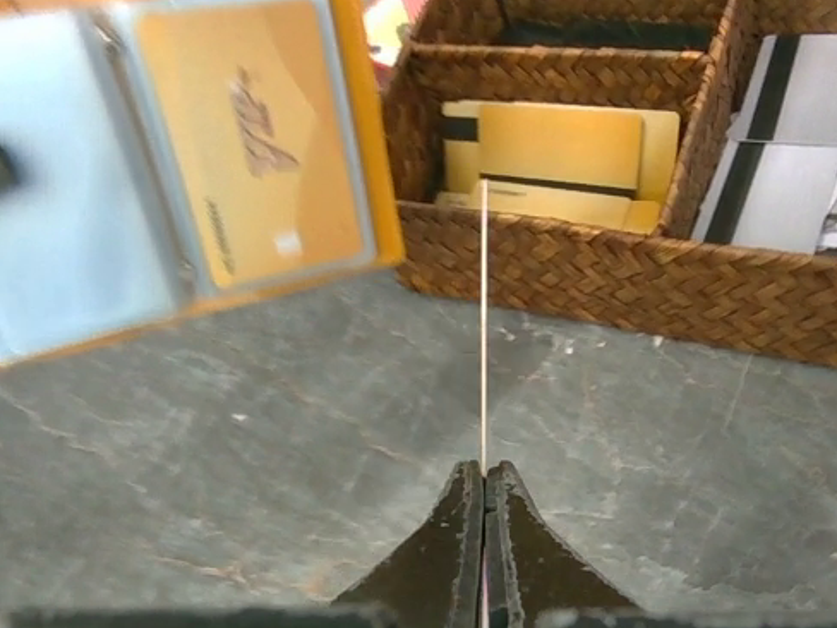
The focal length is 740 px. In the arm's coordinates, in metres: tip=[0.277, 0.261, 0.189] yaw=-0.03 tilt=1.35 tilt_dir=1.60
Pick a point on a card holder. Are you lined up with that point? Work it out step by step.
Card holder: pixel (172, 98)
Spot straight below the gripper: (597, 620)
Gap right in the picture ≈ -0.100 m
Gap up in the picture ≈ 0.130 m
Picture right, in the arm's axes = (cos(yaw), sin(yaw)) = (cos(-0.03), sin(-0.03)) = (1.000, -0.030)
Picture up, in the arm's axes = (-sin(yaw), cos(yaw)) = (0.030, 1.000)
Move = gap right · picture right + gap up · picture up = -0.100 · (1.000, -0.030) + 0.130 · (0.030, 1.000) = (-0.096, 0.133) m
Goal = tip + move = (0.277, 0.261) + (-0.096, 0.133) = (0.181, 0.394) m
Length of the move = √((-0.096)² + 0.133²) = 0.164 m
Lined up (within 0.02 m)? 0.164 ≥ 0.02, so no
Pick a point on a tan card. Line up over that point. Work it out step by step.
Tan card: pixel (232, 55)
Spot straight below the gripper: (597, 620)
Gap right in the picture ≈ -0.082 m
Gap up in the picture ≈ 0.144 m
Picture right, in the arm's axes = (cos(yaw), sin(yaw)) = (cos(-0.03), sin(-0.03)) = (1.000, -0.030)
Picture up, in the arm's axes = (-sin(yaw), cos(yaw)) = (0.030, 1.000)
Move = gap right · picture right + gap up · picture up = -0.082 · (1.000, -0.030) + 0.144 · (0.030, 1.000) = (-0.078, 0.146) m
Goal = tip + move = (0.277, 0.261) + (-0.078, 0.146) = (0.199, 0.407) m
Length of the move = √((-0.078)² + 0.146²) = 0.166 m
Lined up already (within 0.02 m)? 0.166 ≥ 0.02, so no
